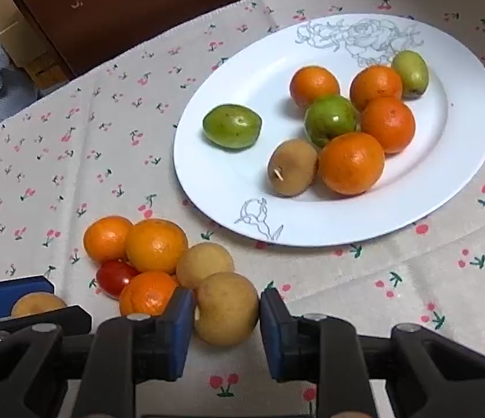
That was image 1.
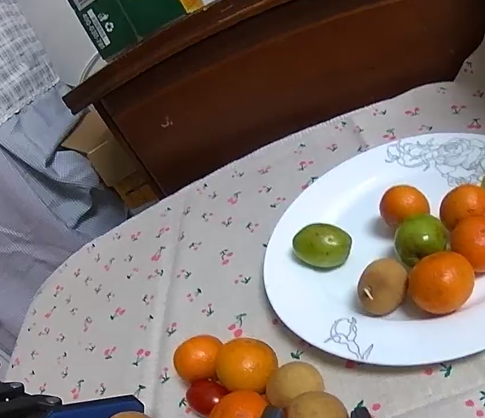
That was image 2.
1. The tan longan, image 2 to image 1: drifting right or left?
left
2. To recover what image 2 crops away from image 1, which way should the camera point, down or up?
down
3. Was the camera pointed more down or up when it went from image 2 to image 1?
down
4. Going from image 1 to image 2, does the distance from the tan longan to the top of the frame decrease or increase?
increase
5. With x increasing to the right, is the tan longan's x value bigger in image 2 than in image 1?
yes
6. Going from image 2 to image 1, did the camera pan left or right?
right
